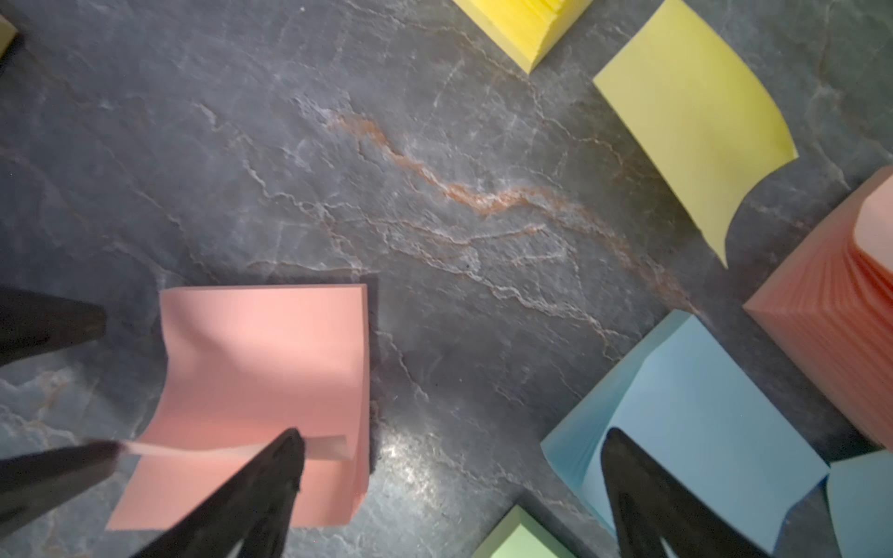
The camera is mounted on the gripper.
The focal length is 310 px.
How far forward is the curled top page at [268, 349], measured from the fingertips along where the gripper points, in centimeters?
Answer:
3.4 centimeters ahead.
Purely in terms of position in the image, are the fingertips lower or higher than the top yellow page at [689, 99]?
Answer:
In the image, the fingertips appear lower than the top yellow page at [689, 99].
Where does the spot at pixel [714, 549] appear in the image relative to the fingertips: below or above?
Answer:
In the image, the spot at pixel [714, 549] is below the fingertips.
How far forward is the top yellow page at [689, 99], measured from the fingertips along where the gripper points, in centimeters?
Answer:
7.8 centimeters ahead.
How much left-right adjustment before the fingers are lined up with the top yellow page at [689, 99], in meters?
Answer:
About 0.095 meters to the right, I think.
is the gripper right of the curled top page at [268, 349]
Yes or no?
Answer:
yes
